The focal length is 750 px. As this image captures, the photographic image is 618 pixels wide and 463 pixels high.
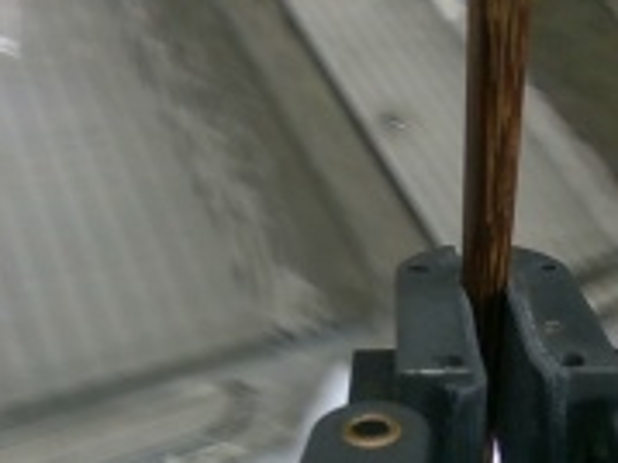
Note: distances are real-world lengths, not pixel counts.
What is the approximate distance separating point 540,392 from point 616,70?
11.36 inches

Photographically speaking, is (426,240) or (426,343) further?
(426,240)

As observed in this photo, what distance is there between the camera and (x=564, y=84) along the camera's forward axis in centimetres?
35.4

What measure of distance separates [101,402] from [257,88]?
11.1cm

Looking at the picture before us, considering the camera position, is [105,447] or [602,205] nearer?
[105,447]

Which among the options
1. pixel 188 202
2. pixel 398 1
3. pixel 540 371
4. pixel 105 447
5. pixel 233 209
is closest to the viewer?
pixel 540 371

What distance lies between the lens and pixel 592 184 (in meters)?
0.348

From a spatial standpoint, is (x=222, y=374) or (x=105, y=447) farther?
(x=105, y=447)

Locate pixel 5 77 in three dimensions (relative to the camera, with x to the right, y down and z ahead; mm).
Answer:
(-112, -58, 302)

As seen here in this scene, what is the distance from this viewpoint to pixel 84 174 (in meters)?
0.282

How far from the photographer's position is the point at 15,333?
0.780ft

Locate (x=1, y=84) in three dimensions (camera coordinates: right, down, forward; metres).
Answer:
(-0.113, -0.054, 0.299)

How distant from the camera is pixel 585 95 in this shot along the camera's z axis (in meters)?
0.343

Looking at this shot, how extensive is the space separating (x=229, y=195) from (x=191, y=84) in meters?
0.044

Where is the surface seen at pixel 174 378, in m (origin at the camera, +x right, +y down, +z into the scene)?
(-0.027, 0.031, 0.160)

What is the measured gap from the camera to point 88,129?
0.296 meters

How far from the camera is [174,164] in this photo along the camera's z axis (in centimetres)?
29.5

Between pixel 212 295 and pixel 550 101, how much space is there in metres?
0.203

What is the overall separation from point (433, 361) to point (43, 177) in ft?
0.743

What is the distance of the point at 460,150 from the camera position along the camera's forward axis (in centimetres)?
34.4

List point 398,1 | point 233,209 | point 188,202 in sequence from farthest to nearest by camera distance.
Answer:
point 398,1 > point 188,202 > point 233,209

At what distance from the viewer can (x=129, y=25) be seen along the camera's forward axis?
0.331 metres

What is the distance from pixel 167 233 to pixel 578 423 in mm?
217
